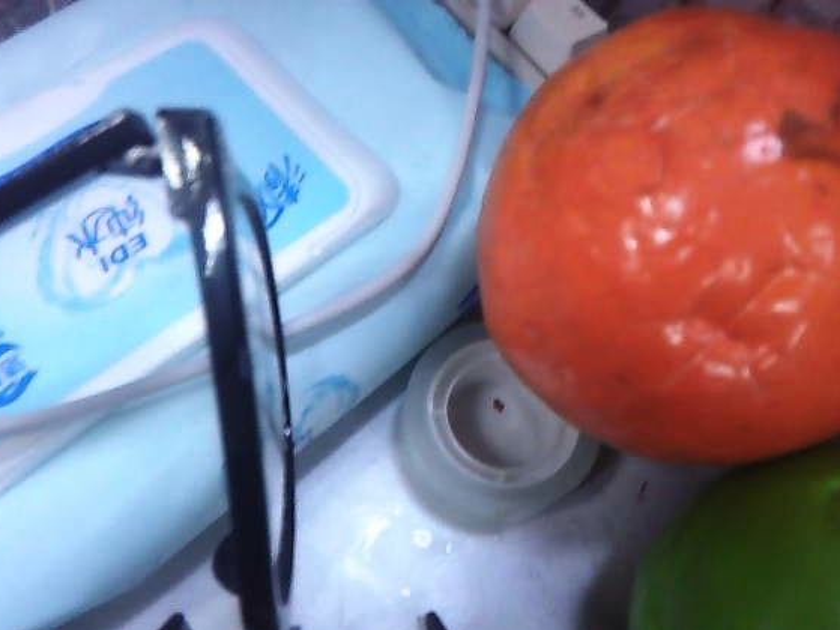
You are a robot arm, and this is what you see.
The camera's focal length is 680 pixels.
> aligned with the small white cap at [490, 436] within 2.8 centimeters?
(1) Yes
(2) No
2
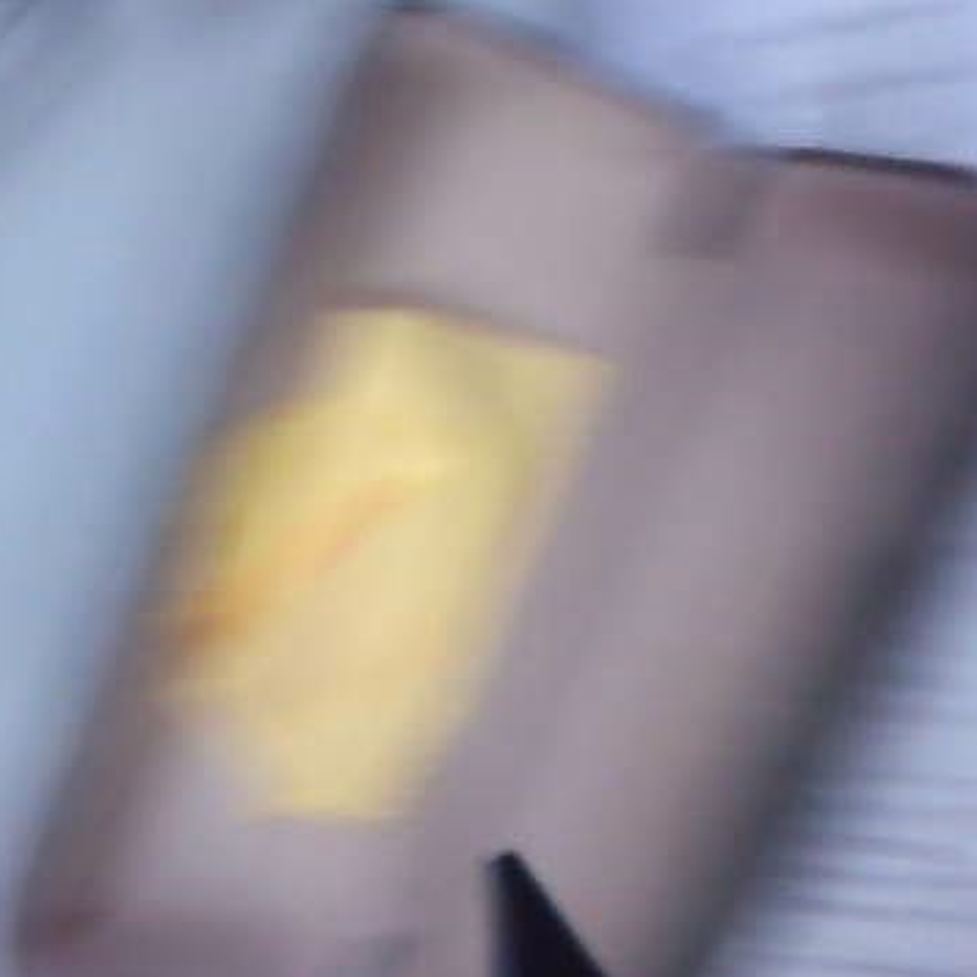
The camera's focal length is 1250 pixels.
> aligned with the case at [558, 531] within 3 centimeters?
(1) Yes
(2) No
2
